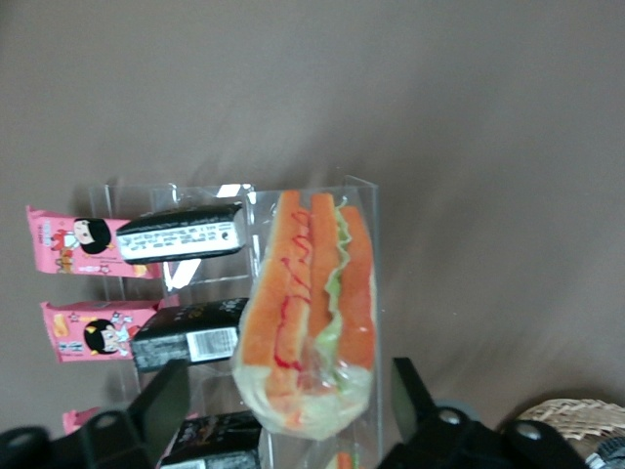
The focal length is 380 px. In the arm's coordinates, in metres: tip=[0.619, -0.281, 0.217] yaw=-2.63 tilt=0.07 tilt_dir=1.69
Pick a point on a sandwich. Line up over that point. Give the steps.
Sandwich: at (311, 313)
Where the gripper would land: (293, 364)
Error right in the picture ≈ 0.008 m
Error up in the picture ≈ 0.024 m
Picture right, in the arm's axes = (cos(yaw), sin(yaw)) = (cos(-2.63), sin(-2.63)) = (-0.872, -0.490)
Picture up, in the arm's axes = (-sin(yaw), cos(yaw)) = (0.490, -0.872)
Move = error right · picture right + error up · picture up = 0.008 · (-0.872, -0.490) + 0.024 · (0.490, -0.872) = (0.005, -0.025) m
Goal = tip + move = (0.619, -0.281) + (0.005, -0.025) = (0.624, -0.306) m
Distance to move = √(0.005² + (-0.025)²) = 0.025 m
Lined up already (within 0.02 m)? 0.025 ≥ 0.02, so no
